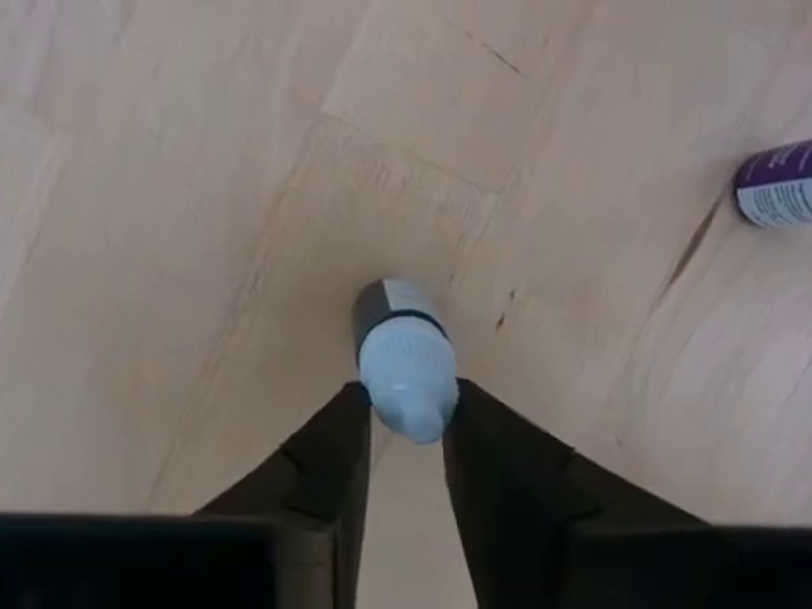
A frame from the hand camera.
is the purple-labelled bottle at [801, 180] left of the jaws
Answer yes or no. No
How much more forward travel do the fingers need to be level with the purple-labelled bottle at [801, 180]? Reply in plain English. That'd be 2.5 cm.
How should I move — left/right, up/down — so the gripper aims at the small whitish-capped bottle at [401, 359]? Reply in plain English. You'd go 0.0 cm right and 1.7 cm up.
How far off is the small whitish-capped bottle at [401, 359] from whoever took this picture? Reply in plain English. Approximately 9.0 cm.
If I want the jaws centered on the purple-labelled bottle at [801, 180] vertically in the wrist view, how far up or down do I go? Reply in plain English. Move 4.2 cm up.
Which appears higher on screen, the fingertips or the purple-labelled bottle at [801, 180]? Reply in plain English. The purple-labelled bottle at [801, 180] is higher in the shot.
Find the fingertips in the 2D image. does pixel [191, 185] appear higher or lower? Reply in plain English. In the 2D image, pixel [191, 185] appears higher than the fingertips.
